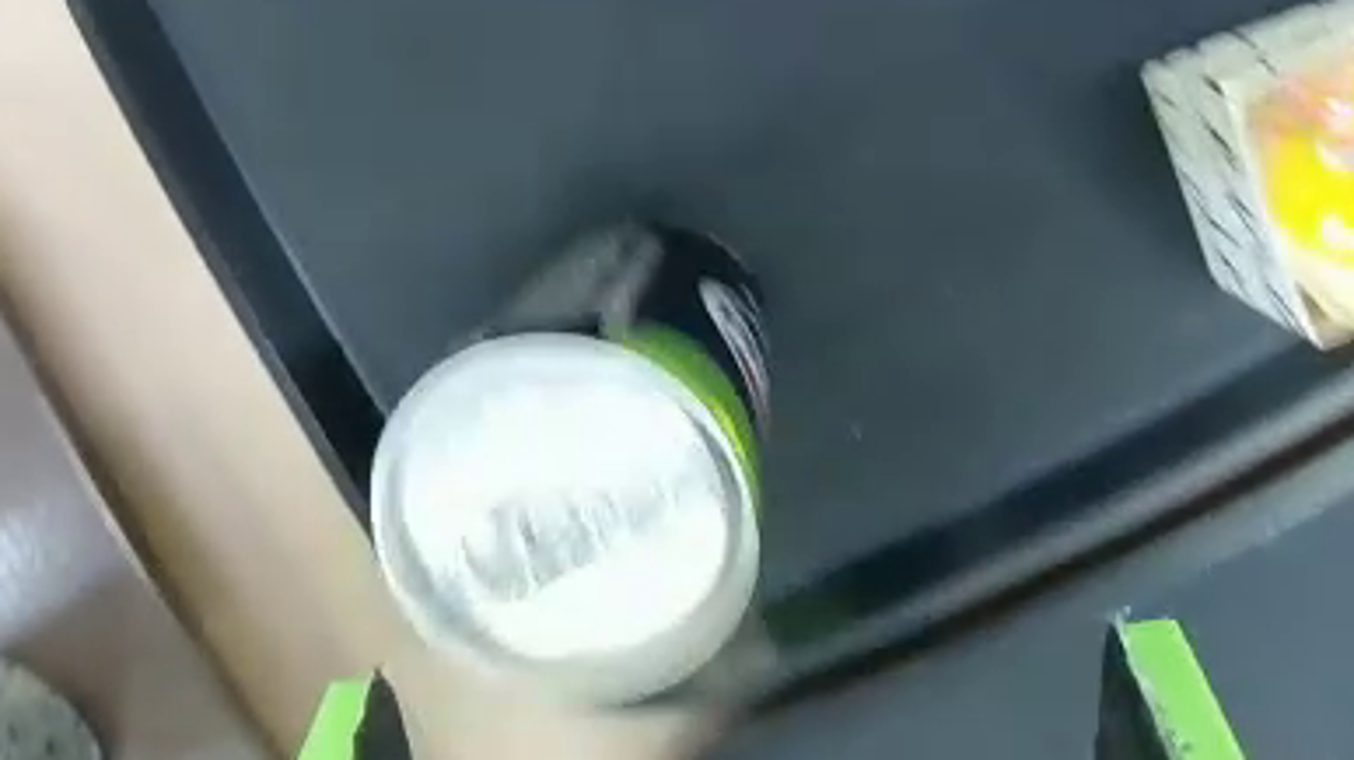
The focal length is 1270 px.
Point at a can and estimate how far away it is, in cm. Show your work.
Position in the image: (568, 467)
Opposite edges: (381, 448), (758, 472)
Span in pixels = sqrt((758 - 381)**2 + (472 - 448)**2) = 378 px
True span ~ 5.1 cm
Depth = focal length * true span / span in pixels = 1270 * 5.1 / 378 = 17.1 cm
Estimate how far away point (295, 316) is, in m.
0.28
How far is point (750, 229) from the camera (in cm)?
27.3
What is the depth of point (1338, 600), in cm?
28.3
